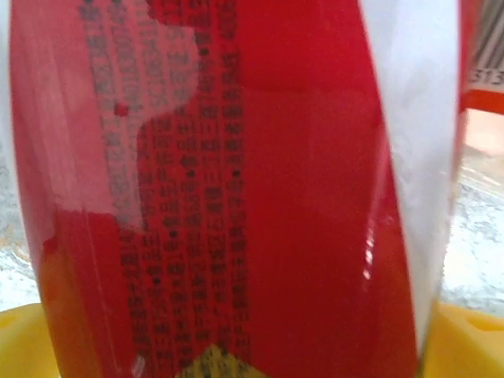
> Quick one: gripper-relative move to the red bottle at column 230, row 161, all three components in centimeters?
left 0.1cm, then up 5.3cm, then back 2.6cm
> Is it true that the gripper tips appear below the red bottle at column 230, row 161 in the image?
yes
